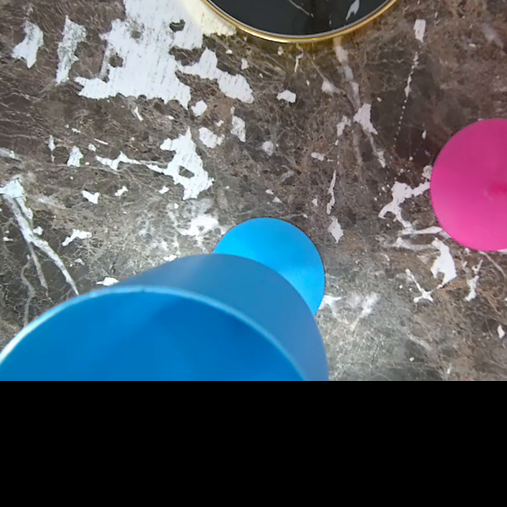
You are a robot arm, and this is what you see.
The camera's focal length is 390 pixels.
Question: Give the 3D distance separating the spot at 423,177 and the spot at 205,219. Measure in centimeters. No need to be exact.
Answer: 14

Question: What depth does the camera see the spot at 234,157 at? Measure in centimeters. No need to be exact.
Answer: 25

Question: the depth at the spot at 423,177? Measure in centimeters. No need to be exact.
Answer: 22

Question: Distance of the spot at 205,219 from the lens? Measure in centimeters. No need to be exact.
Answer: 25

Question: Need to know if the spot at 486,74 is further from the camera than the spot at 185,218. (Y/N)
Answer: N.

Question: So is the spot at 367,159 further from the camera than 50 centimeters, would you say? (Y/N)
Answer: N.

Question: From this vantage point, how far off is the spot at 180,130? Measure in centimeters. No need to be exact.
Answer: 25

